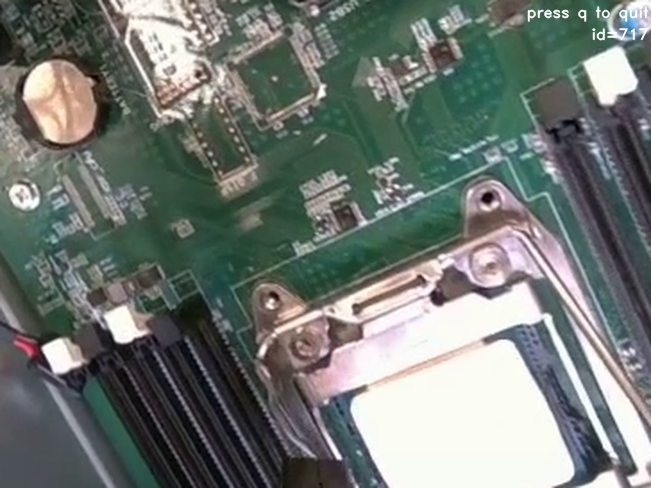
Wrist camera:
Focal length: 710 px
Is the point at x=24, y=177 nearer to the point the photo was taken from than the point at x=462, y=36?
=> No.
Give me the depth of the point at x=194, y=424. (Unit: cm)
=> 18.4 centimeters.
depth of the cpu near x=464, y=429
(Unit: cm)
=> 16.6 centimeters.
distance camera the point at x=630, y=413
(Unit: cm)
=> 16.5 centimeters.
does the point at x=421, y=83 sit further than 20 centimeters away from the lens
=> No.
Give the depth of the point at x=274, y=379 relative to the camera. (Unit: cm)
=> 17.6 centimeters.
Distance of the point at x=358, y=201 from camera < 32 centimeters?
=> Yes.
